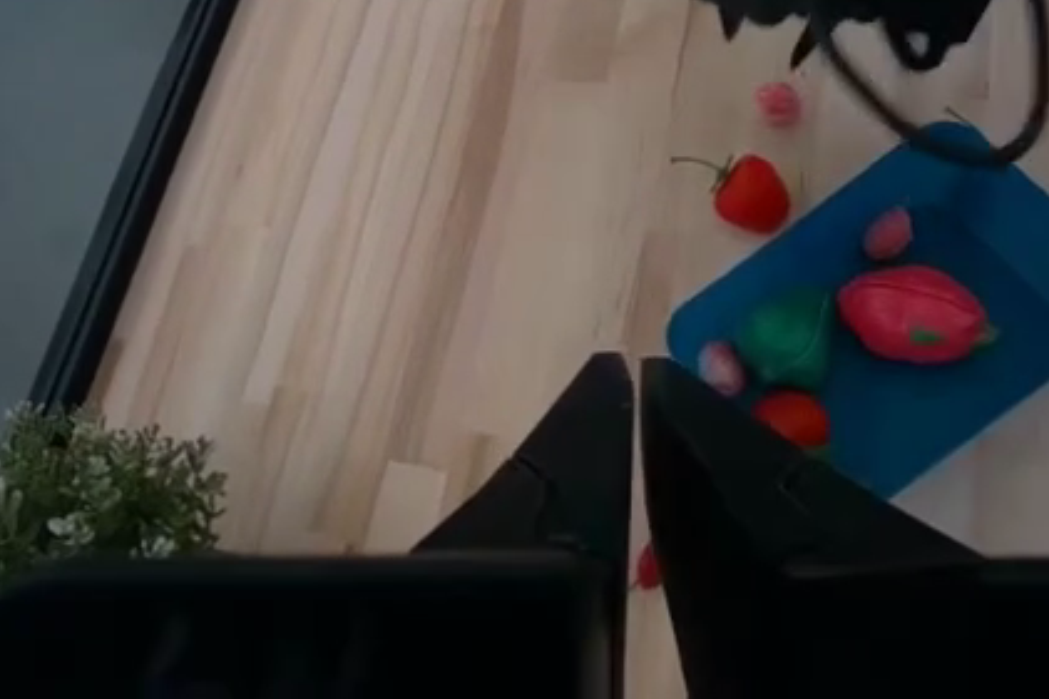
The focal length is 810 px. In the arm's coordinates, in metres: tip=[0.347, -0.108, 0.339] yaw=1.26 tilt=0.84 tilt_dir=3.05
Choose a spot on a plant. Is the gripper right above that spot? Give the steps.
Plant: pixel (80, 488)
Going straight down, the gripper lands at: (742, 591)
Gap right in the picture ~ -0.268 m
Gap up in the picture ~ 0.035 m
Picture right, in the arm's axes = (cos(yaw), sin(yaw)) = (cos(1.26), sin(1.26)) = (0.306, 0.952)
Picture up, in the arm's axes = (-sin(yaw), cos(yaw)) = (-0.952, 0.306)
Move = gap right * picture right + gap up * picture up = -0.268 * (0.306, 0.952) + 0.035 * (-0.952, 0.306) = (-0.115, -0.244) m
Goal = tip + move = (0.347, -0.108) + (-0.115, -0.244) = (0.232, -0.352) m
Distance to move = sqrt((-0.115)**2 + (-0.244)**2) = 0.270 m
Lined up (within 0.02 m)? 0.270 >= 0.02, so no
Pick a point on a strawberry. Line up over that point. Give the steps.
Strawberry: pixel (746, 190)
Going straight down, the gripper lands at: (742, 591)
Gap right in the picture ~ 0.026 m
Gap up in the picture ~ 0.211 m
Picture right, in the arm's axes = (cos(yaw), sin(yaw)) = (cos(1.26), sin(1.26)) = (0.306, 0.952)
Picture up, in the arm's axes = (-sin(yaw), cos(yaw)) = (-0.952, 0.306)
Move = gap right * picture right + gap up * picture up = 0.026 * (0.306, 0.952) + 0.211 * (-0.952, 0.306) = (-0.193, 0.089) m
Goal = tip + move = (0.347, -0.108) + (-0.193, 0.089) = (0.154, -0.019) m
Distance to move = sqrt((-0.193)**2 + 0.089**2) = 0.213 m
Lined up already (within 0.02 m)? 0.213 >= 0.02, so no
